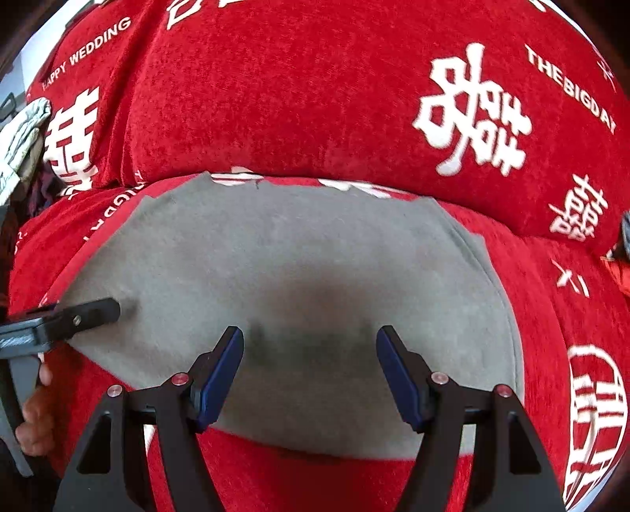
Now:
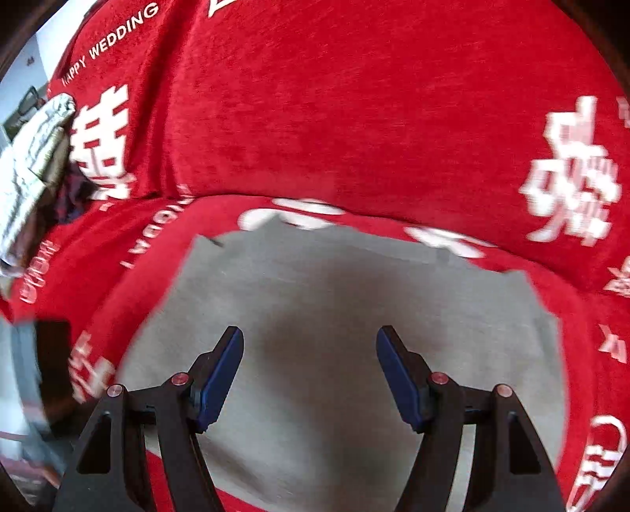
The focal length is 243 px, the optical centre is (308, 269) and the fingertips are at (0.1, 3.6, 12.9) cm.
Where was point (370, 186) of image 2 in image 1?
[279, 144]
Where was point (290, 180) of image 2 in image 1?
[218, 150]
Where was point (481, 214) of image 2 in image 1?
[384, 155]
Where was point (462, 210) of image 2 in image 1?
[365, 154]
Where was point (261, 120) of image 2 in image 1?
[198, 103]
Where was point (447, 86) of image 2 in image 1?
[334, 53]
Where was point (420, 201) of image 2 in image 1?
[325, 152]
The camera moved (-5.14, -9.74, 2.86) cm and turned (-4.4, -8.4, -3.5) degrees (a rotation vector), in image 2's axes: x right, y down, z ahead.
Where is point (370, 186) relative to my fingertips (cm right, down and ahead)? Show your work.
Same point in image 1: (279, 144)
Lens distortion: too large to triangulate
Depth ≈ 25.4 cm
Right of the camera ≈ 6.9 cm
Down from the camera ≈ -9.3 cm
Offset = (right, down, depth) − fingertips = (6.9, -9.3, 25.4) − (0.1, 3.6, 12.9) = (6.8, -12.9, 12.5) cm
Between the fingers? no
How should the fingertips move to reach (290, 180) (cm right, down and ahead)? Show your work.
Same point in image 1: (218, 150)
Lens distortion: too large to triangulate
Depth ≈ 28.9 cm
Right of the camera ≈ -2.3 cm
Down from the camera ≈ -11.0 cm
Offset = (right, down, depth) − fingertips = (-2.3, -11.0, 28.9) − (0.1, 3.6, 12.9) = (-2.4, -14.6, 16.0) cm
Between the fingers? no
